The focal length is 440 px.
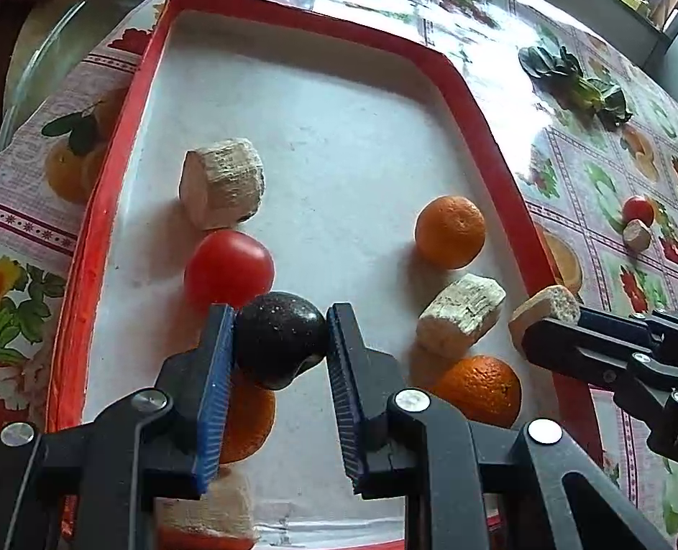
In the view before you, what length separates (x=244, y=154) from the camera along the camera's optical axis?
0.554 ft

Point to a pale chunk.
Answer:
(535, 306)

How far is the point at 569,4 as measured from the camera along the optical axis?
134.5cm

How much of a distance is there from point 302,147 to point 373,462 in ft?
0.609

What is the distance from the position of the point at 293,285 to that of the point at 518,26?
18.60 inches

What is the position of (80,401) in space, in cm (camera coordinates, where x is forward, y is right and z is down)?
(11.8, -7.8, 4.3)

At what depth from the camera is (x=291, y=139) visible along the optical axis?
0.749 feet

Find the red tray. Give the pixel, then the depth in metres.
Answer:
[482,136], 0.265 metres

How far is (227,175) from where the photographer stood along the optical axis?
0.533 feet

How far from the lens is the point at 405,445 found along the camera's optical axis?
0.264 feet

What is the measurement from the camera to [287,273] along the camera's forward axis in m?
0.186

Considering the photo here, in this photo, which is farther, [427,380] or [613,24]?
[613,24]

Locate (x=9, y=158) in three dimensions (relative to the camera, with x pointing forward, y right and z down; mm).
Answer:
(158, -151, -49)

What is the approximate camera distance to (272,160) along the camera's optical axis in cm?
21.5

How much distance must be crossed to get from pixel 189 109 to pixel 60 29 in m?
0.126

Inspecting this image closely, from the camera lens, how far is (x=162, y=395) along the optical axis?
0.267ft

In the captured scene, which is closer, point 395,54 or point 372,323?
point 372,323

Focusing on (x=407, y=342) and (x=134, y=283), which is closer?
(x=134, y=283)

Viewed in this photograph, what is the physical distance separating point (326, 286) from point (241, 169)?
0.060 metres

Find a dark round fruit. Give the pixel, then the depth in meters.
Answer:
(281, 337), 0.120 meters
